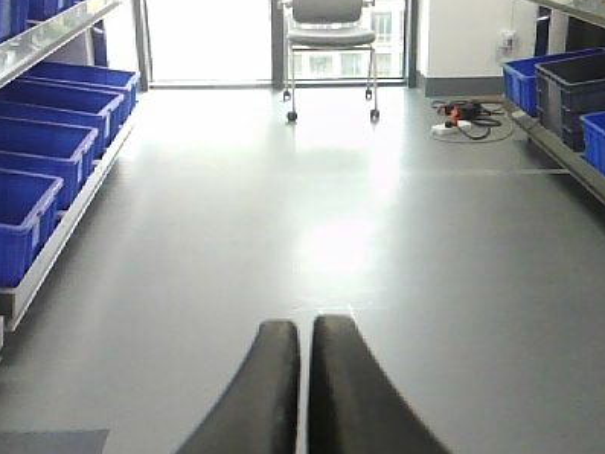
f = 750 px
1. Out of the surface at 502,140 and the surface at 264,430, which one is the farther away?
surface at 502,140
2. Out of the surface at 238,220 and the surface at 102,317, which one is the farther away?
surface at 238,220
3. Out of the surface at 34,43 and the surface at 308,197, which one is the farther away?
surface at 308,197
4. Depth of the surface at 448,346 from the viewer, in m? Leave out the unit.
1.91
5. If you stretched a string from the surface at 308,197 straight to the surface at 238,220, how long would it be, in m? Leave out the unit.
0.37
